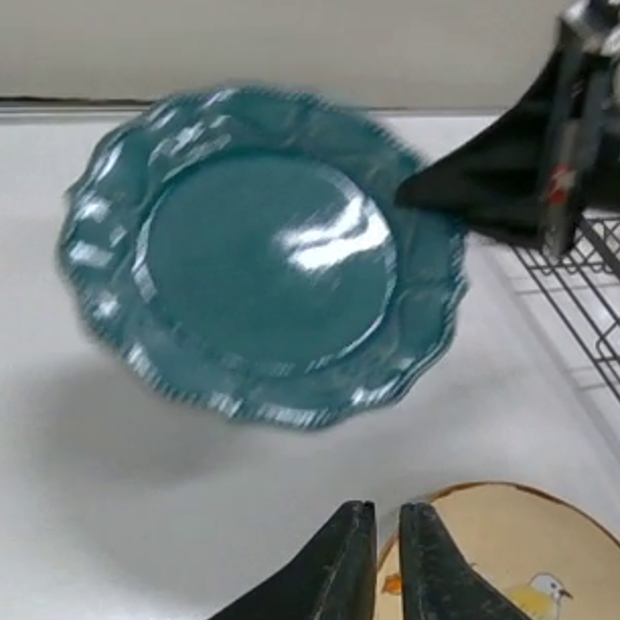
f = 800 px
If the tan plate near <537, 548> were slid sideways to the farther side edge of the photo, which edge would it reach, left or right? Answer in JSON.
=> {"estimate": "left"}
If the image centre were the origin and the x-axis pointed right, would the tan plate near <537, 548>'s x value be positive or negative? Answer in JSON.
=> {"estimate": "positive"}
